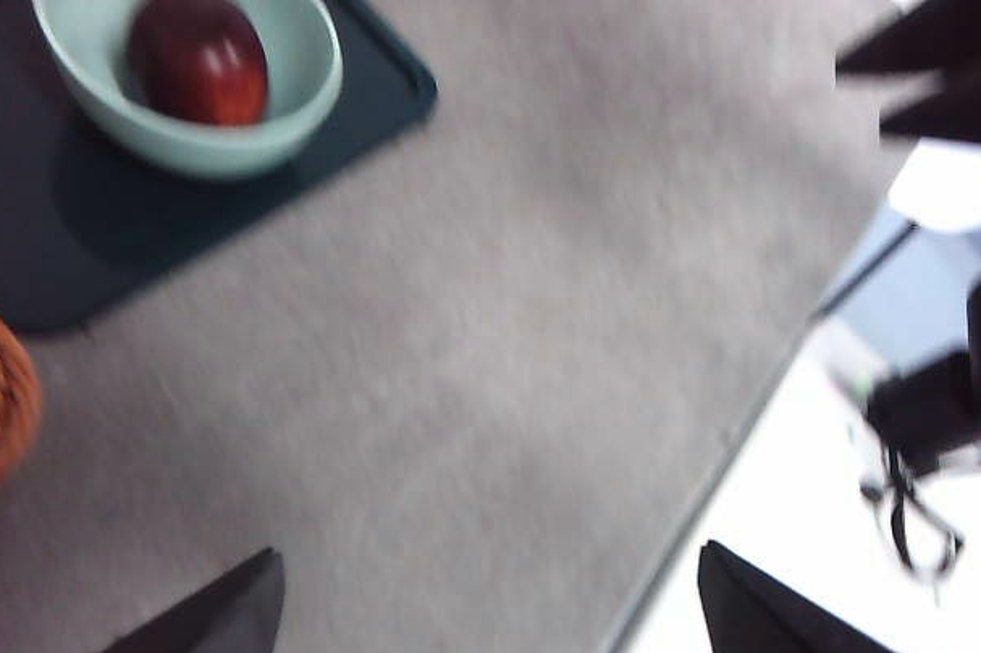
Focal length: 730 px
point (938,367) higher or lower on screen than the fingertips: higher
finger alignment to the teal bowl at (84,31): left by 0.181 m, up by 0.105 m
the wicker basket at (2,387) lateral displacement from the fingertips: left by 0.150 m
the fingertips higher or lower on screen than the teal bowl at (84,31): lower
